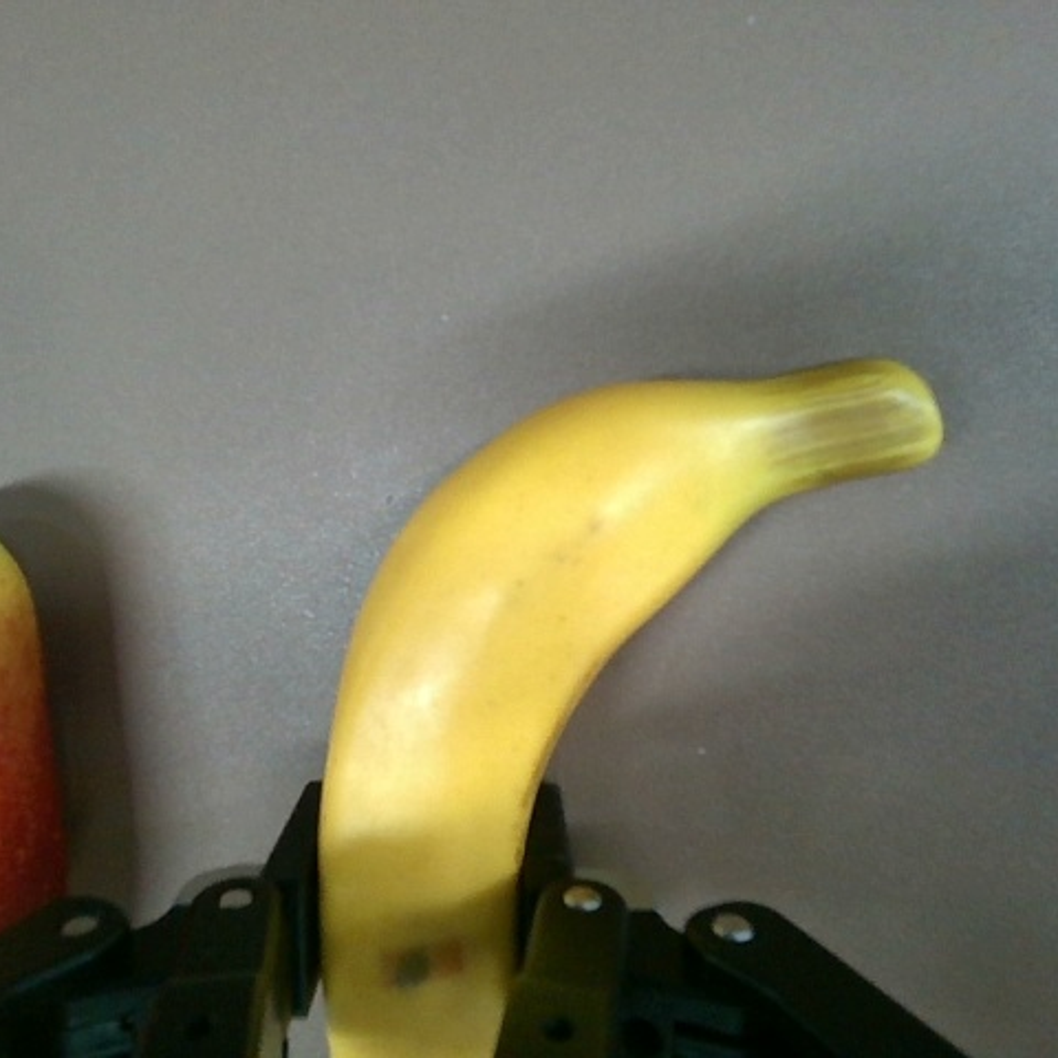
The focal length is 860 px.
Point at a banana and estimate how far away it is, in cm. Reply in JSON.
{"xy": [571, 527], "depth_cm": 11.9}
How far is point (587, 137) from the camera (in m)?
0.14
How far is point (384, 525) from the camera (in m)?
0.16
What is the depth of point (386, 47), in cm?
15.1
